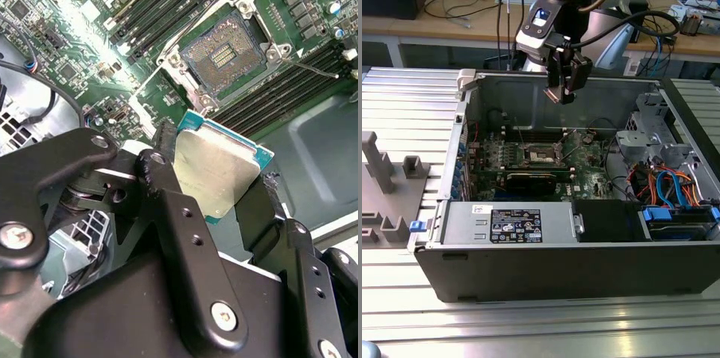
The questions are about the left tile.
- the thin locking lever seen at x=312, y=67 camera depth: 276 mm.
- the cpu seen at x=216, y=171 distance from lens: 143 mm.
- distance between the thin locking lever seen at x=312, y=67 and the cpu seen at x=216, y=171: 193 mm.
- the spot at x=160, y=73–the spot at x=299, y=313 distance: 252 mm.
